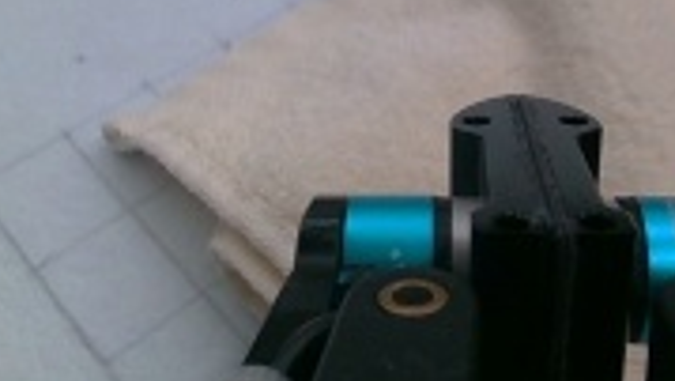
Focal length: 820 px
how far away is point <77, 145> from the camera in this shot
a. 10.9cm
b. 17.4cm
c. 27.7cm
b
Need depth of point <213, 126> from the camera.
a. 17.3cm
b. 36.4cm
a
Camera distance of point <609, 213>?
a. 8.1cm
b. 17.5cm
a
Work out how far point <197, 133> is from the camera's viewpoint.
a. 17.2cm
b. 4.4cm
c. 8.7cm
a
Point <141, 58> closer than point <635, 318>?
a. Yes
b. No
b
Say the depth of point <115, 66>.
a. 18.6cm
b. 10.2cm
a
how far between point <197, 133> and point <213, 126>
0.3cm.
